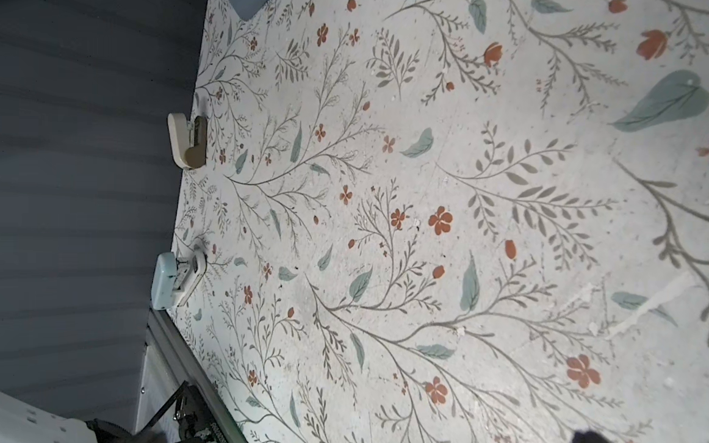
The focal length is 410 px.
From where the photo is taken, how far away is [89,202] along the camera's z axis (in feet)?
1.964

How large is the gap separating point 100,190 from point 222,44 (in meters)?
0.276

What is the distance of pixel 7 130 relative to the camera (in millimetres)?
522

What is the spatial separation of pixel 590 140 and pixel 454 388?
0.145 metres

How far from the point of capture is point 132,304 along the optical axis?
2.226 ft

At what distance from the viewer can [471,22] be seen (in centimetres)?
23.8

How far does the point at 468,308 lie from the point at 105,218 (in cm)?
57.9

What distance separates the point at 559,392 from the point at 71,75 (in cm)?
63.5

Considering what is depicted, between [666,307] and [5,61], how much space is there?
674mm

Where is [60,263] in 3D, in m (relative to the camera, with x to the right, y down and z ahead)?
(-0.414, 0.055, 0.598)

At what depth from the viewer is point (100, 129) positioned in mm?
582

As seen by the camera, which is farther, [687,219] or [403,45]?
[403,45]

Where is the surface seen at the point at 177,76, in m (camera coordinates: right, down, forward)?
(-0.263, -0.203, 0.623)

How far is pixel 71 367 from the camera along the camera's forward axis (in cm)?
64.5

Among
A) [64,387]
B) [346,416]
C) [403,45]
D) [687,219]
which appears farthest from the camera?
[64,387]

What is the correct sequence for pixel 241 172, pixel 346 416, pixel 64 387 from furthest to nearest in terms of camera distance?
pixel 64 387
pixel 241 172
pixel 346 416

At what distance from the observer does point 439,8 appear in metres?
0.256

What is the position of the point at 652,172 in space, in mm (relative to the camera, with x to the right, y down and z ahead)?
(125, -19, 167)

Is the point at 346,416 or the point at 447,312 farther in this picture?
the point at 346,416

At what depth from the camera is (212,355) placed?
0.495 meters

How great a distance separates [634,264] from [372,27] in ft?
0.748

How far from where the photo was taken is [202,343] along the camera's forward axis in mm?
516
